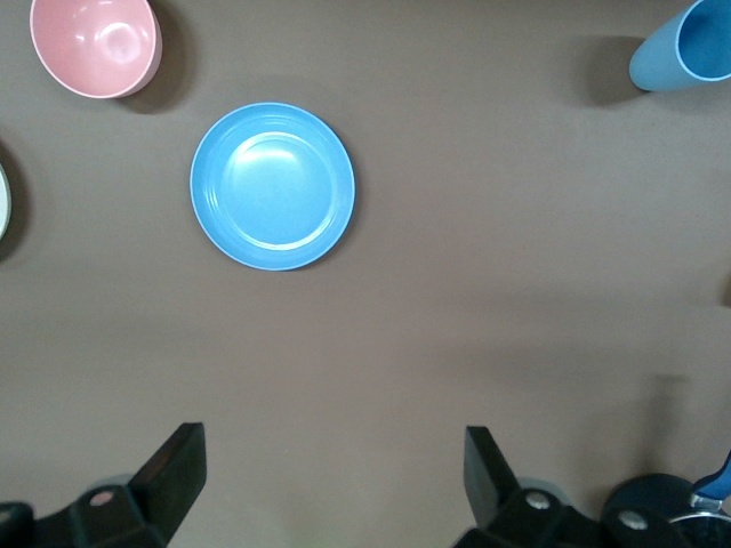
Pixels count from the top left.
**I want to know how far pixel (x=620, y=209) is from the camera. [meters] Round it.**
About 0.54 meters

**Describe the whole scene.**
Several pieces of tableware are spread out on a plain greyish-beige surface, some of them cut off by the edges of the view. Black gripper fingers reach in from the bottom. Soft shadows fall beside the objects.

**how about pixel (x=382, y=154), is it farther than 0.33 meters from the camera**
Yes

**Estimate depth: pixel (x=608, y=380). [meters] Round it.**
About 0.59 meters

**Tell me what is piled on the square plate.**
Nothing; the plate is round and empty.

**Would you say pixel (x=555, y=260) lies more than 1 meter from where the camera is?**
No

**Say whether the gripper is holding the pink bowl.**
No, the pink bowl is resting on the surface away from the gripper.

